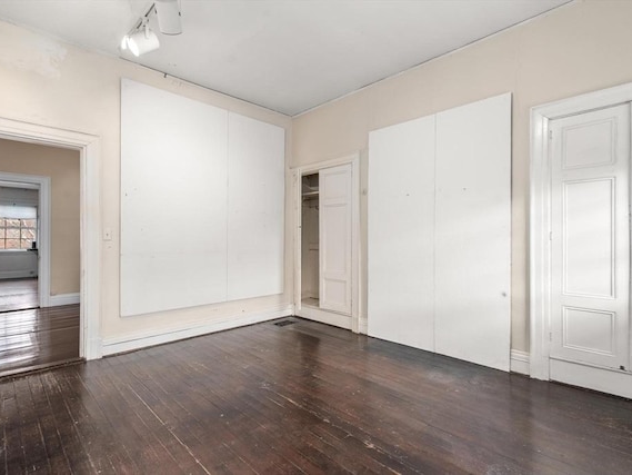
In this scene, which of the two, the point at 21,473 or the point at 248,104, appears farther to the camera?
the point at 248,104

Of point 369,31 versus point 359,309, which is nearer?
point 369,31

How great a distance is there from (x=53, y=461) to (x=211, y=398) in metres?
0.97

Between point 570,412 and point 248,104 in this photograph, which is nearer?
point 570,412

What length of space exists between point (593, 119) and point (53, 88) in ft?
15.7

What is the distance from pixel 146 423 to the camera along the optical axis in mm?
2135

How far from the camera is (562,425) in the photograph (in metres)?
2.15

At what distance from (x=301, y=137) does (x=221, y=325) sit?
3.00 meters

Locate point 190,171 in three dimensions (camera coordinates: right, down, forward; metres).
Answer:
(-1.55, -0.80, 3.97)

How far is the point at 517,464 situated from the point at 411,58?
11.9 ft

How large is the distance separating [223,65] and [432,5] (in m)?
2.19

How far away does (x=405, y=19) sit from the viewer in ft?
9.46

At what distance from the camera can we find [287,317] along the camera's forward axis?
5046mm

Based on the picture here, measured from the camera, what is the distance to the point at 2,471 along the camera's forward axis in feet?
5.47

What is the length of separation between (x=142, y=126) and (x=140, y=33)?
101 centimetres

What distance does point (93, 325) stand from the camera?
3252mm

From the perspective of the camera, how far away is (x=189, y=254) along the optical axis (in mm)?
3958

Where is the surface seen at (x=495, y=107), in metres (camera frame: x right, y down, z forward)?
(1.69, -1.22, 3.10)

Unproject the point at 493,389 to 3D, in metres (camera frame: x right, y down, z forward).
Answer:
(1.44, 1.24, 2.67)

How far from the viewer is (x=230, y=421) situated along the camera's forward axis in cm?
217

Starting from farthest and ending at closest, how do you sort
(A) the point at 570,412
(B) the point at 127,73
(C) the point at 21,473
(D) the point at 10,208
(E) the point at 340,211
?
1. (D) the point at 10,208
2. (E) the point at 340,211
3. (B) the point at 127,73
4. (A) the point at 570,412
5. (C) the point at 21,473

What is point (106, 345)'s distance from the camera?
3.35 m

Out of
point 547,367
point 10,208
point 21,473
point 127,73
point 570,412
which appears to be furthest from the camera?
point 10,208
